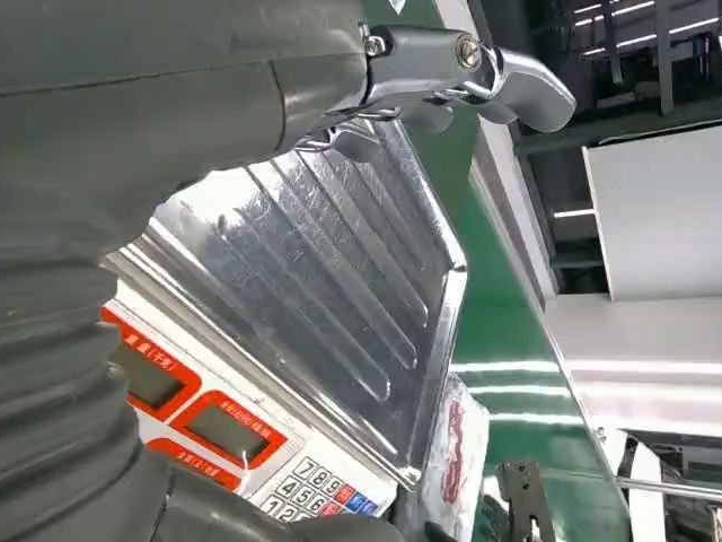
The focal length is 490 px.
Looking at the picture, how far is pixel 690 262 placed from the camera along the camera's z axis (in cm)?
232.5

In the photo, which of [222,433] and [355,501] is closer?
[222,433]

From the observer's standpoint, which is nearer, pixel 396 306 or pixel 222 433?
pixel 222 433

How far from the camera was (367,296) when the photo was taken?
0.32 meters

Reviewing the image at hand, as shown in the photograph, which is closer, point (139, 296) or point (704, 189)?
point (139, 296)

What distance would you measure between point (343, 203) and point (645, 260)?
2595 mm

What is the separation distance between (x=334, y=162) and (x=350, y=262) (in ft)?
0.21

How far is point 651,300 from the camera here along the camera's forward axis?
100.96 inches

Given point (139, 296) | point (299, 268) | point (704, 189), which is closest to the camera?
point (139, 296)

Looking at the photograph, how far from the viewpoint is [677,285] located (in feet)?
7.96

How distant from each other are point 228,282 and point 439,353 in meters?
0.21

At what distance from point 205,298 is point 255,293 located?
3.1cm

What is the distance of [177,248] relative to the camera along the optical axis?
195 mm

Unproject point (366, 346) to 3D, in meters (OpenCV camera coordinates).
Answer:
(0.004, 0.049, 0.315)

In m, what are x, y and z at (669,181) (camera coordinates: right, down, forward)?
(1.432, -0.417, 2.157)

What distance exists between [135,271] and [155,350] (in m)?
0.04

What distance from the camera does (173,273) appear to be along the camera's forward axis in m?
0.19

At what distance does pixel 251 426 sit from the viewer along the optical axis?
23.9cm

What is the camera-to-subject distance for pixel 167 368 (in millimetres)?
202

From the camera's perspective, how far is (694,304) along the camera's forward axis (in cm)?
242.5

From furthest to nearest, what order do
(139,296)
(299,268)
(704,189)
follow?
1. (704,189)
2. (299,268)
3. (139,296)

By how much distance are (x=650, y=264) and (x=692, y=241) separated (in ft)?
0.77

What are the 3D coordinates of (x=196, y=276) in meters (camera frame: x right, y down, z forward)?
(-0.067, 0.002, 0.202)
